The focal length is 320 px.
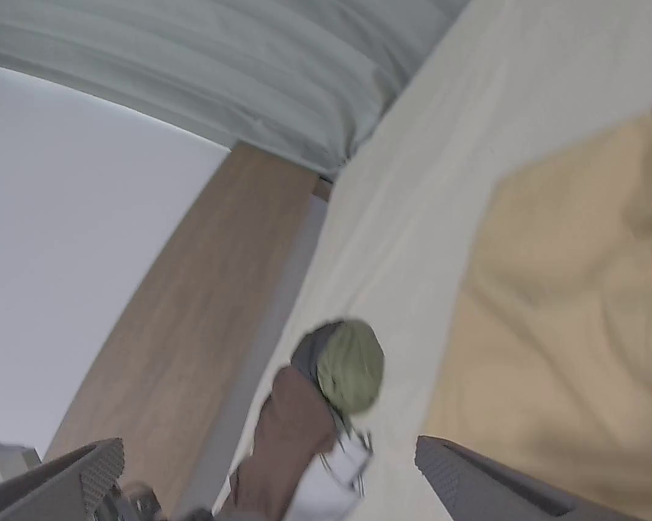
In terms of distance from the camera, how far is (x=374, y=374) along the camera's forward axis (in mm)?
376

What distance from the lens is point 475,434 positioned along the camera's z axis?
181 mm

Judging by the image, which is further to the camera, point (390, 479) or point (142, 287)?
point (142, 287)

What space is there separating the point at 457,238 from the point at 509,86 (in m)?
0.238

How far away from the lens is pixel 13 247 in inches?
30.86

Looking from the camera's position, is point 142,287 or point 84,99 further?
point 84,99

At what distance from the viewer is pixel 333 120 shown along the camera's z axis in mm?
1179

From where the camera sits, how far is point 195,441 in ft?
2.418

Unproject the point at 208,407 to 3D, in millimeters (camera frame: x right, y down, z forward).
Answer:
(-324, 415, 796)

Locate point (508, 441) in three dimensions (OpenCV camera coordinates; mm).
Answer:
(109, 100, 157)

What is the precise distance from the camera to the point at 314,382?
459mm

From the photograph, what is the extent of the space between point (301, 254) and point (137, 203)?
659 mm

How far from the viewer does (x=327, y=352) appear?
462 millimetres

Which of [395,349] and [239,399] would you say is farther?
[239,399]

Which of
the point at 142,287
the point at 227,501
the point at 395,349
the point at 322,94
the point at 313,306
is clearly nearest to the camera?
the point at 395,349

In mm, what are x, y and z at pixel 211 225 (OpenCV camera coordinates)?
(-405, -130, 1079)

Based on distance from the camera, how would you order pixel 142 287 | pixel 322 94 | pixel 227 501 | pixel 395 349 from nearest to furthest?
pixel 395 349 < pixel 227 501 < pixel 142 287 < pixel 322 94

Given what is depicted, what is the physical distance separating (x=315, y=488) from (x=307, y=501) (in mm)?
23

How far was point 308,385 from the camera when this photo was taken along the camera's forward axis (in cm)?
45.7

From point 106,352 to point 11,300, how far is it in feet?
1.341

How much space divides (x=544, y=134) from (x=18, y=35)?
2026 millimetres

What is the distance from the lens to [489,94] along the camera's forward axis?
43.8cm

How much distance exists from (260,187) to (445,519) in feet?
3.949
